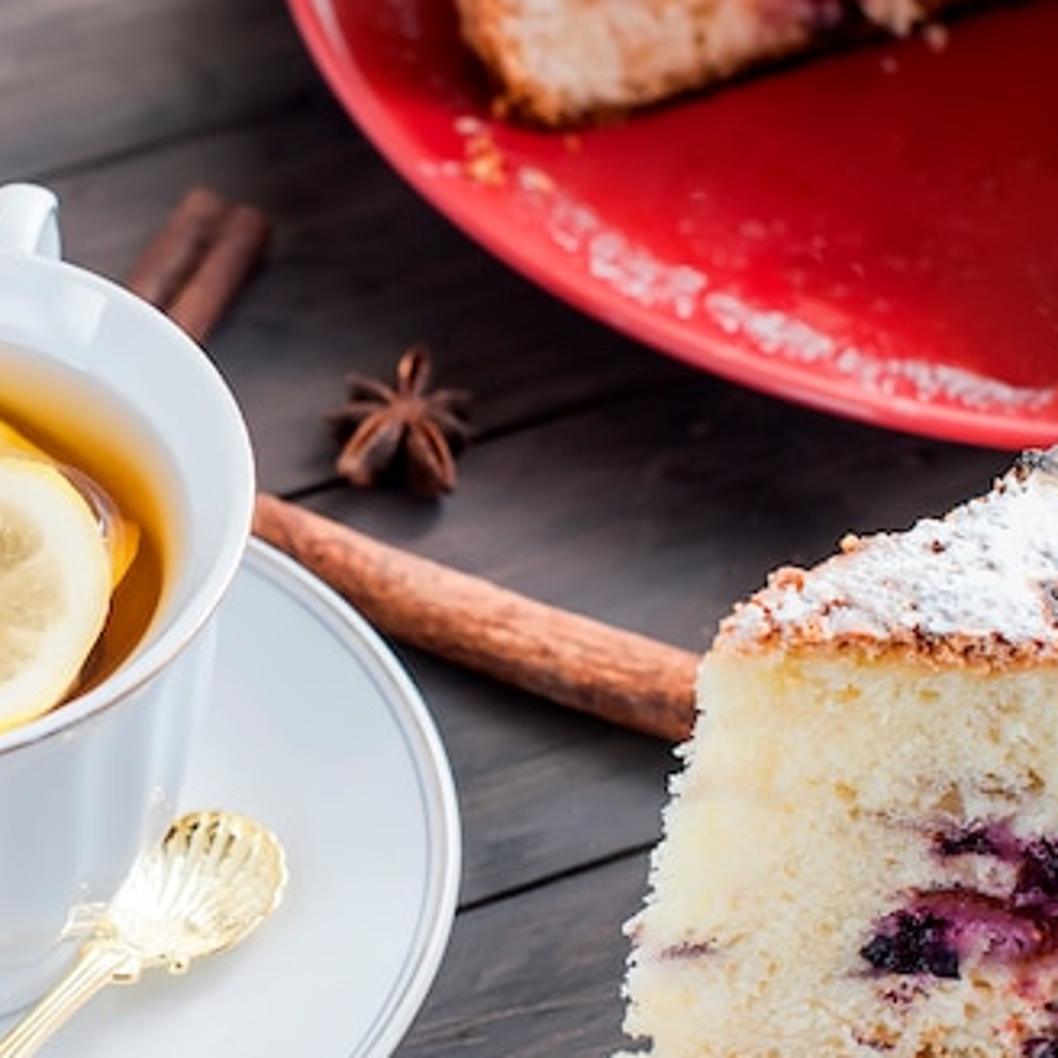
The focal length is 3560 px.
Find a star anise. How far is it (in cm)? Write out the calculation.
Pixel: (401, 430)
Edges: (372, 482), (430, 359)
Span in the image = √((430 − 372)² + (482 − 359)²) = 136 px
Actual span ≈ 2.2 cm
Distance from the camera = focal length × actual span / span in the image = 3560 × 2.2 / 136 = 57.6 cm
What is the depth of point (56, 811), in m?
0.45
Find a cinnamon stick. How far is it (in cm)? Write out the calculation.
Pixel: (491, 627)
Edges: (253, 520), (691, 711)
Span in the image = √((691 − 253)² + (711 − 520)²) = 478 px
Actual span ≈ 7.2 cm
Distance from the camera = focal length × actual span / span in the image = 3560 × 7.2 / 478 = 53.6 cm
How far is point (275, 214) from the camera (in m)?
0.62
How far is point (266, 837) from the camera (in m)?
0.49
